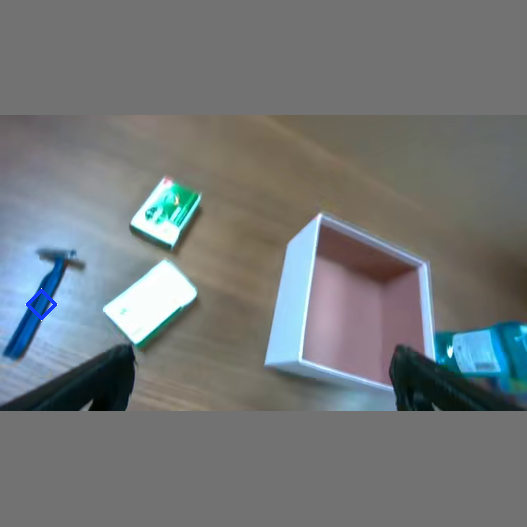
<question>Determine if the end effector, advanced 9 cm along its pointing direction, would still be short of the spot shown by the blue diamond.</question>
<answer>Yes.</answer>
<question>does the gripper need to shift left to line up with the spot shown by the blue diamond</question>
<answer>Yes.</answer>
